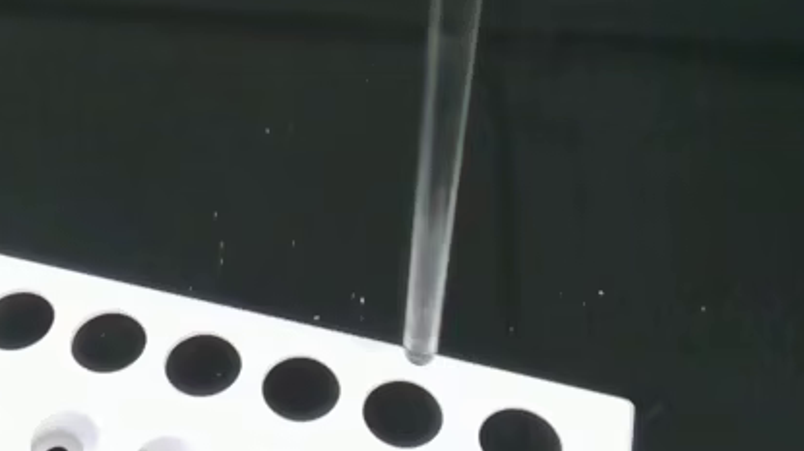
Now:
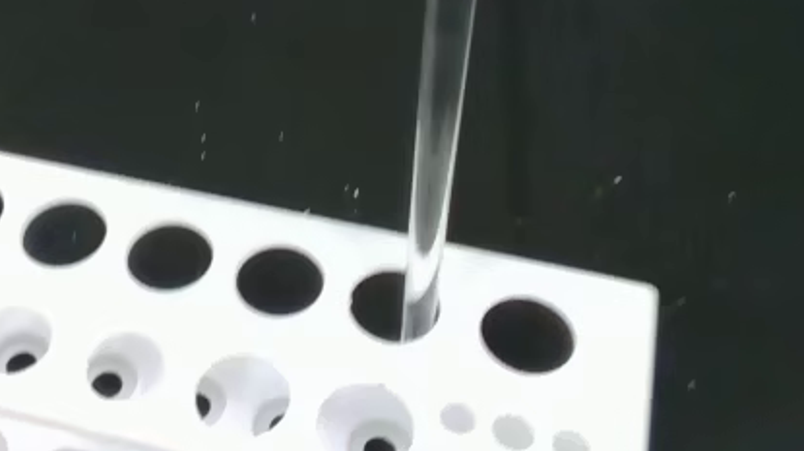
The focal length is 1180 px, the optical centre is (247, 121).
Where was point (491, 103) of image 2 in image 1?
[485, 221]
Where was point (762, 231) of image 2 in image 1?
[732, 346]
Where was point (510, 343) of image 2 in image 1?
[505, 450]
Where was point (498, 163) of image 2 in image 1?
[492, 277]
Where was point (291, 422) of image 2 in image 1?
out of view
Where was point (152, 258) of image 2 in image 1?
[186, 365]
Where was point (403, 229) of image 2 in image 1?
[405, 337]
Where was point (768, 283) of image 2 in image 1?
[737, 395]
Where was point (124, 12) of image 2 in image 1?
[149, 128]
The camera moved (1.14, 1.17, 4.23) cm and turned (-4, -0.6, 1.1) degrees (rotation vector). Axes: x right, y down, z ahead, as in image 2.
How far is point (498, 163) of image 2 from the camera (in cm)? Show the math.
Match in image 1: (492, 277)
Lens distortion: small
Corrected for the turn = (492, 277) rotated by (4, 0.6, -1.1) degrees = (505, 189)
Shift in y = 189 - 163 = 26 px
Pixels from centre = 189 - 121 = 68 px
Depth = (focal length × move down - pixels from centre × move ahead) / shift = (1180 × 1.17 - 68 × 4.23) / 26 = (1380.6 - 287.64) / 26 = 1092.96 / 26 = 42.0 cm
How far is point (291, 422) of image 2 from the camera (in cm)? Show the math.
Match in image 1: out of view, so can't triangulate
Estimated depth ≈ 26.9 cm
